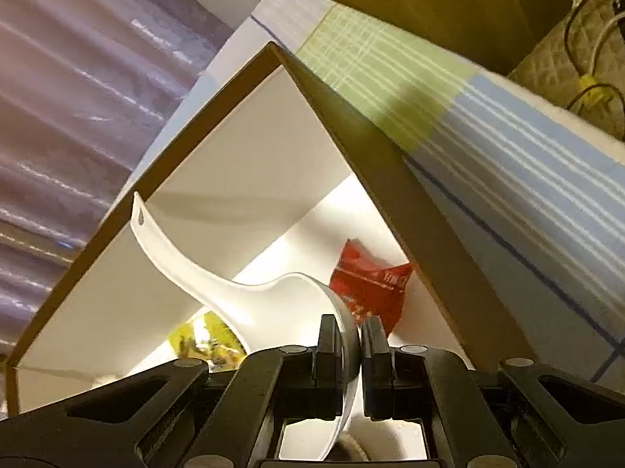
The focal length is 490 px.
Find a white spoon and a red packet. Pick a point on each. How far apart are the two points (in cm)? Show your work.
White spoon: pixel (273, 314), depth ≈ 15.2 cm
Red packet: pixel (370, 288), depth ≈ 24.7 cm
Offset across the image ≈ 3.6 cm
Depth offset = 24.7 - 15.2 = 9.5 cm
Total distance = sqrt(offset across the image^2 + depth offset^2) = sqrt(3.6^2 + 9.5^2) = 10.2 cm
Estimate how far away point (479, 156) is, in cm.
27.5
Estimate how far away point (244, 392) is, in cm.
7.6
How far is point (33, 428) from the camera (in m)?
0.057
